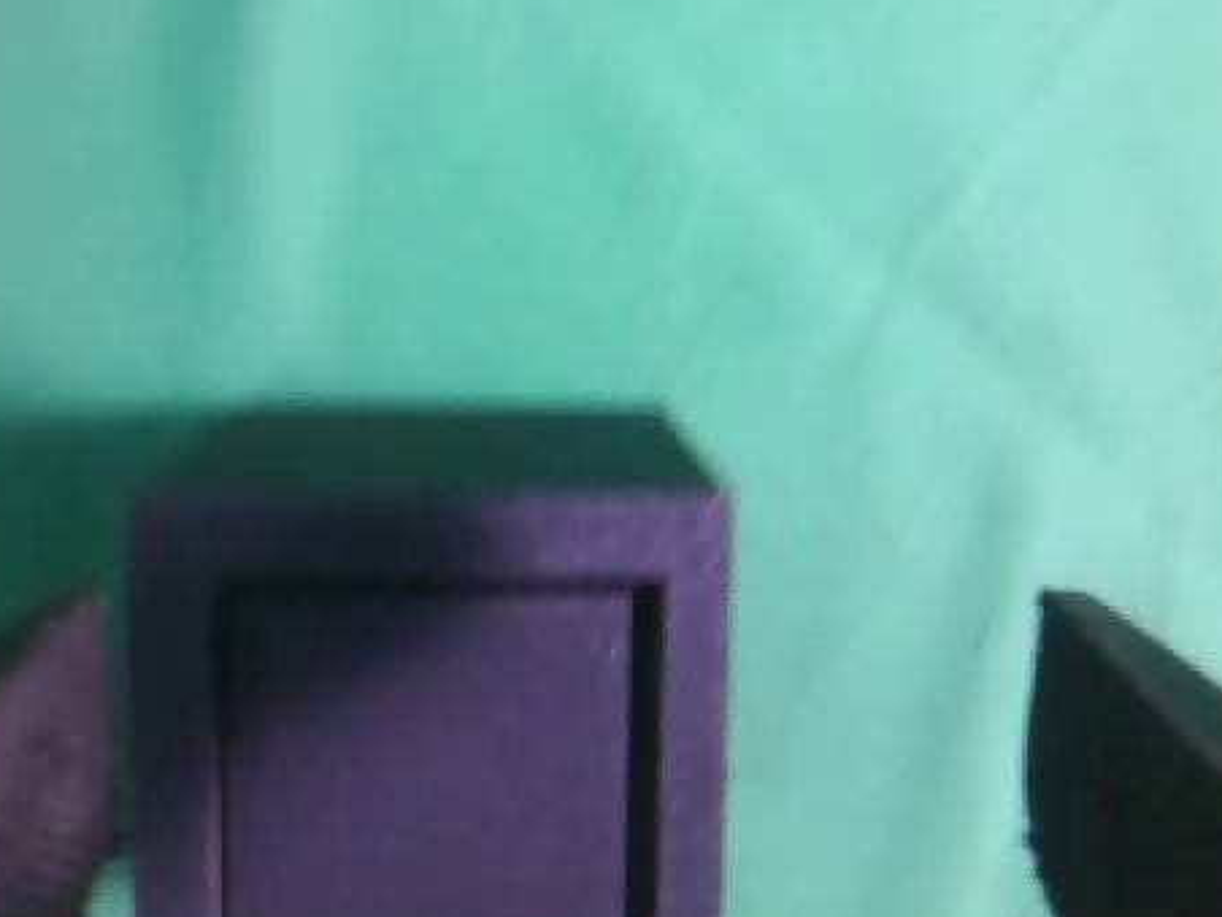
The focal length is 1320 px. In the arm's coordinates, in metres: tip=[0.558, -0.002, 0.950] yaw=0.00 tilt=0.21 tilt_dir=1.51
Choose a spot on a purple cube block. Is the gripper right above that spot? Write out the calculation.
Purple cube block: pixel (428, 785)
Spot straight below the gripper: (538, 281)
Gap right in the picture ≈ -0.016 m
Gap up in the picture ≈ -0.053 m
Picture right, in the arm's axes = (cos(yaw), sin(yaw)) = (cos(0.00), sin(0.00)) = (1.000, 0.000)
Picture up, in the arm's axes = (-sin(yaw), cos(yaw)) = (0.000, 1.000)
Move = gap right · picture right + gap up · picture up = -0.016 · (1.000, 0.000) + (-0.053) · (0.000, 1.000) = (-0.016, -0.053) m
Goal = tip + move = (0.558, -0.002) + (-0.016, -0.053) = (0.542, -0.055) m
Length of the move = √((-0.016)² + (-0.053)²) = 0.055 m
Lined up (within 0.02 m)? 0.055 ≥ 0.02, so no
